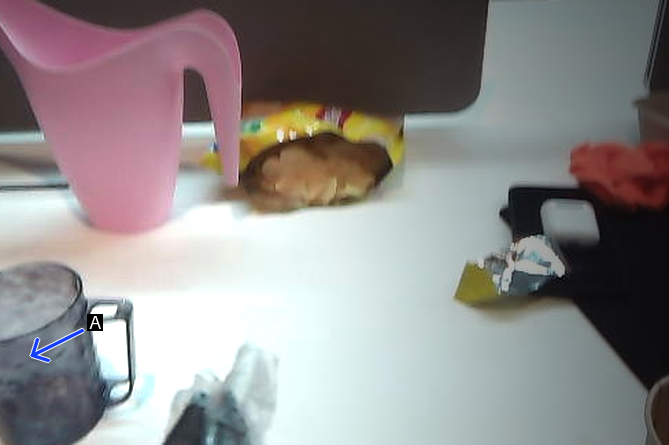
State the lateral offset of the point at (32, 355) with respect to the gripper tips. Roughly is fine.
Left by 5 in
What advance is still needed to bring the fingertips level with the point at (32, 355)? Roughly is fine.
7 in
